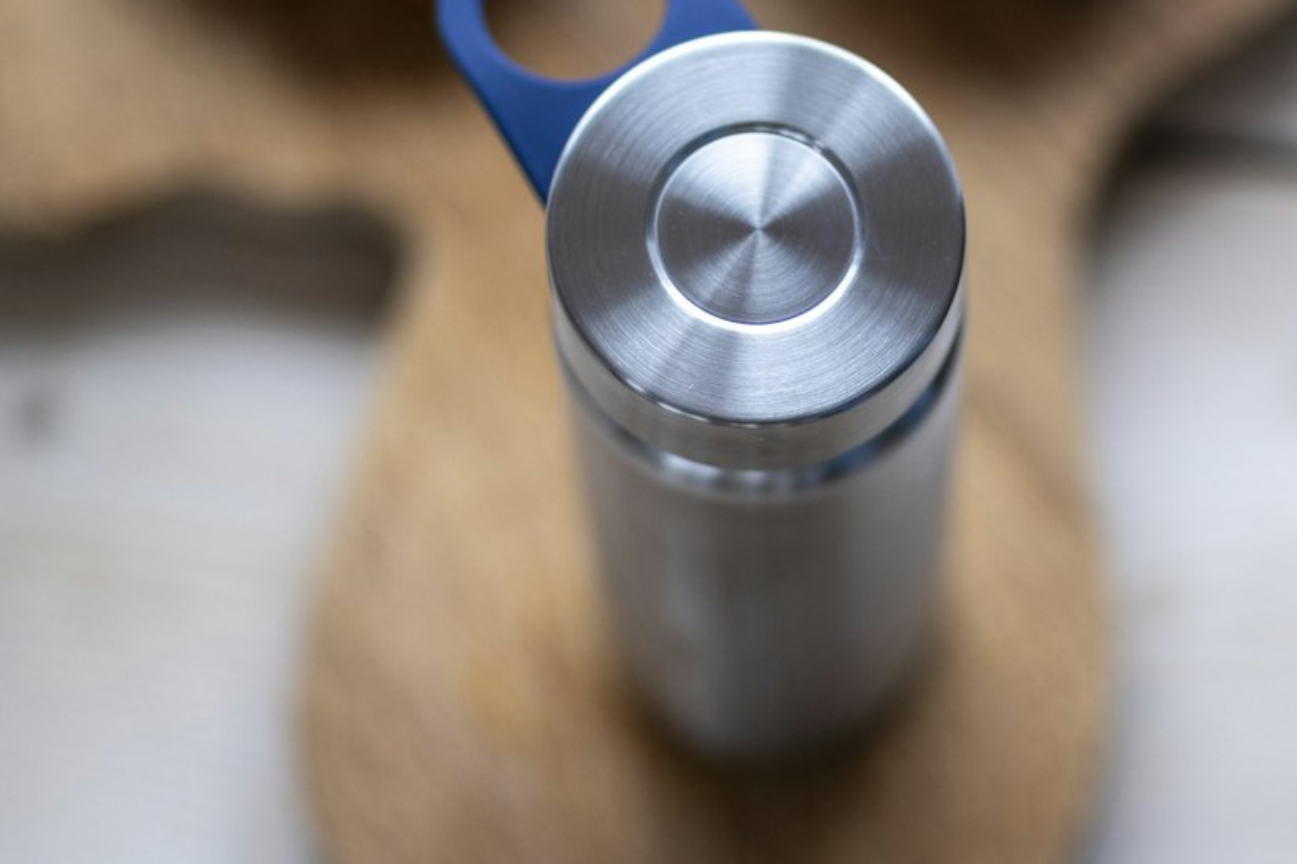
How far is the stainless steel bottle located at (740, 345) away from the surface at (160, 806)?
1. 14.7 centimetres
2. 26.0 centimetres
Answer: 2
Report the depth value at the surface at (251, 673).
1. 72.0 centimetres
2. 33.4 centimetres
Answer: 1
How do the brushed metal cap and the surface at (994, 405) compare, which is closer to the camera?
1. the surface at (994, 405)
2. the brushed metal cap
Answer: 2
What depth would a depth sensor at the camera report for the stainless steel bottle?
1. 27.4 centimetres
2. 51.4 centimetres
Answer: 2
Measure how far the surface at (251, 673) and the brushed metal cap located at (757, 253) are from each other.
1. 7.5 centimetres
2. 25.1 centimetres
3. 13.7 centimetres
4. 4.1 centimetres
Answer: 2
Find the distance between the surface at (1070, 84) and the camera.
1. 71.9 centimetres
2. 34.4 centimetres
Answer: 1
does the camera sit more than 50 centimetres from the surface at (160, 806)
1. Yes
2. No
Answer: 1
